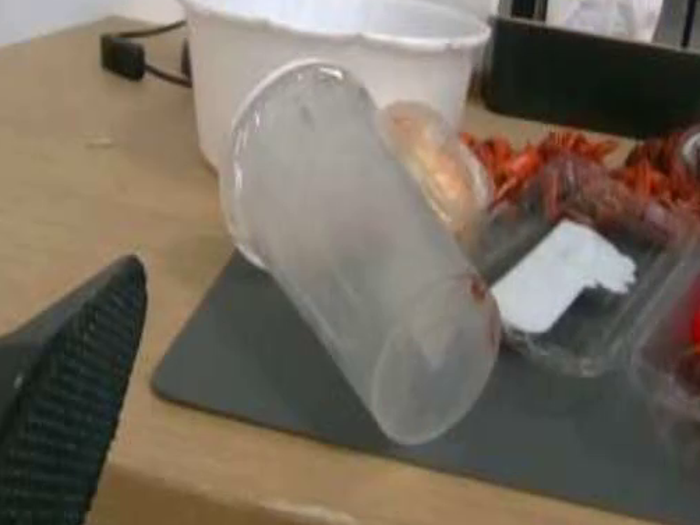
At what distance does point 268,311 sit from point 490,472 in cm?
12.2

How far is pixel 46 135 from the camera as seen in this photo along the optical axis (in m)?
0.48

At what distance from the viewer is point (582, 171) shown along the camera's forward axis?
1.478 ft

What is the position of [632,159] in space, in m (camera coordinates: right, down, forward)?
(0.251, -0.069, 0.596)

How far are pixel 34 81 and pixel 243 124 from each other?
35.8 cm

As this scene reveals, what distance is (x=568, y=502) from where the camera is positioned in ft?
0.82

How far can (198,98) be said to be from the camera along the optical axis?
0.46 m

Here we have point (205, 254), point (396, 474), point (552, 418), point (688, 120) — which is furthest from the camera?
point (688, 120)

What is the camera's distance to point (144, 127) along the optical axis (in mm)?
520

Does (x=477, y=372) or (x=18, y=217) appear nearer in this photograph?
(x=477, y=372)

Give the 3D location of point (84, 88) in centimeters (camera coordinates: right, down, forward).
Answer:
(-22.7, -11.2, 57.7)

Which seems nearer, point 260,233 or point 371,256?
point 371,256

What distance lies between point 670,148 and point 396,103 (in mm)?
273

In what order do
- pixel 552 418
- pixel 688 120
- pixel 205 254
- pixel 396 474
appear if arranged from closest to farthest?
pixel 396 474 → pixel 552 418 → pixel 205 254 → pixel 688 120

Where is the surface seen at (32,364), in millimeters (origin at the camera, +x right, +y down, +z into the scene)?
(-39, 9, 85)

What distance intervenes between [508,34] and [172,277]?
1.482 feet

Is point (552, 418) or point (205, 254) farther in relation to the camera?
point (205, 254)

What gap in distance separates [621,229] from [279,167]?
0.840ft

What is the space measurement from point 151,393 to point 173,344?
25 mm

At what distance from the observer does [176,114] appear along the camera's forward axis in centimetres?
55.4

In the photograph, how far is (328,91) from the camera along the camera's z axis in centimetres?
30.8

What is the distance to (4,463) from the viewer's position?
7.7 centimetres

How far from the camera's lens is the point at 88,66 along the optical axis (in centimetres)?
63.4
